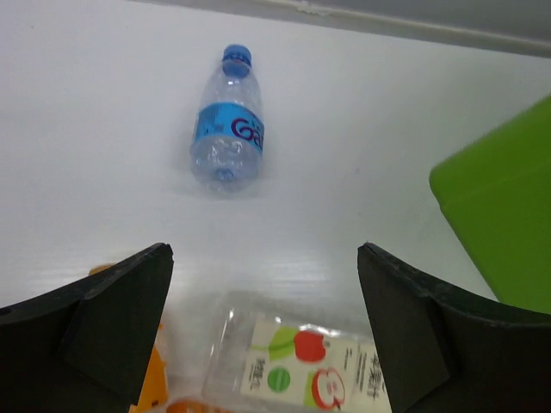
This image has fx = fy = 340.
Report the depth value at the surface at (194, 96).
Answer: It's about 14.4 in away.
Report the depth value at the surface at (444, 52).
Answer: It's about 18.3 in away.
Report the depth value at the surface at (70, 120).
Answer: It's about 13.0 in away.
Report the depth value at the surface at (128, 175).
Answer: It's about 13.0 in away.
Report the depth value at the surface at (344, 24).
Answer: It's about 17.2 in away.
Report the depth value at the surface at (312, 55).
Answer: It's about 16.3 in away.
